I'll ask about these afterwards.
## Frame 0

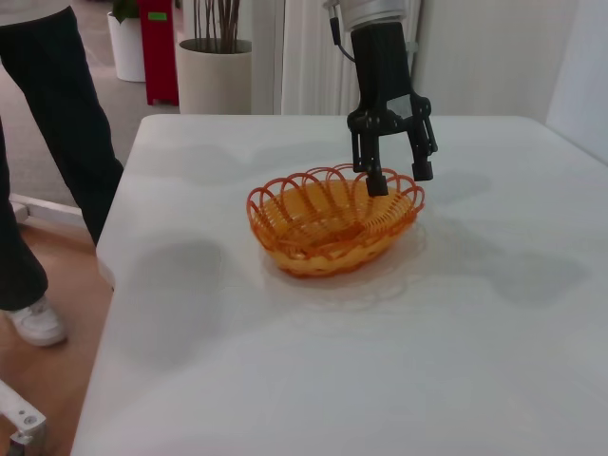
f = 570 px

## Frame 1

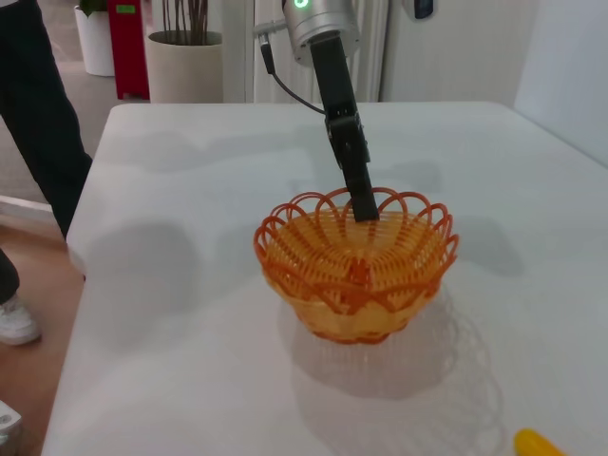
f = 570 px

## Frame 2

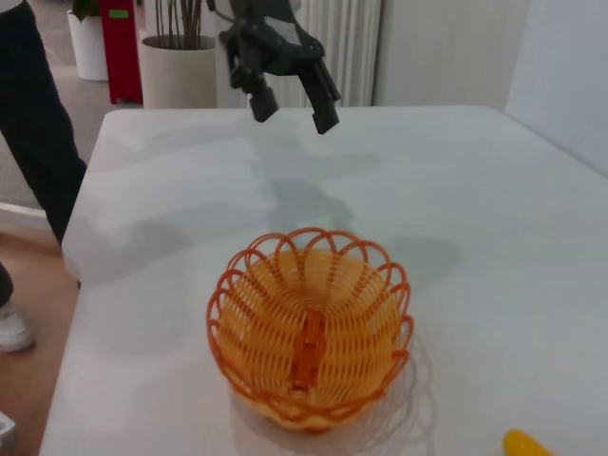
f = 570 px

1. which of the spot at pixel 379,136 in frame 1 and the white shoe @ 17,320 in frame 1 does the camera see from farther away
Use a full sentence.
Looking at the spot at pixel 379,136 in frame 1 and the white shoe @ 17,320 in frame 1, the one further back is the white shoe @ 17,320 in frame 1.
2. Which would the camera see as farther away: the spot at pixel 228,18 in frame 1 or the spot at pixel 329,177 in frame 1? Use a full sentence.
From the camera's viewpoint, the farther of the spot at pixel 228,18 in frame 1 and the spot at pixel 329,177 in frame 1 is the spot at pixel 228,18 in frame 1.
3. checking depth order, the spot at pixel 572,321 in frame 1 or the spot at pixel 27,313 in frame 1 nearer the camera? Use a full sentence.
Comparing how far the spot at pixel 572,321 in frame 1 and the spot at pixel 27,313 in frame 1 are from the camera, the nearer is the spot at pixel 572,321 in frame 1.
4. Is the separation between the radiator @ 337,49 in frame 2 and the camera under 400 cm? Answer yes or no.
yes
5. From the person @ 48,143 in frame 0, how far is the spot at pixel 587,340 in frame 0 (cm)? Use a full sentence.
The distance from the person @ 48,143 in frame 0 to the spot at pixel 587,340 in frame 0 is 126.7 cm.
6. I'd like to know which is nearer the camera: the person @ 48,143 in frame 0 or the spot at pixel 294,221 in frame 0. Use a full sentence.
Of the spot at pixel 294,221 in frame 0 and the person @ 48,143 in frame 0, the one nearer the lens is the spot at pixel 294,221 in frame 0.
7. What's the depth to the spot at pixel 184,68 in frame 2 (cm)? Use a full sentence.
The camera sees the spot at pixel 184,68 in frame 2 at a depth of 228.5 cm.
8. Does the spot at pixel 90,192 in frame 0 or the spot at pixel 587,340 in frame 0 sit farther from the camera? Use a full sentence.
Out of the spot at pixel 90,192 in frame 0 and the spot at pixel 587,340 in frame 0, the one further from the camera is the spot at pixel 90,192 in frame 0.
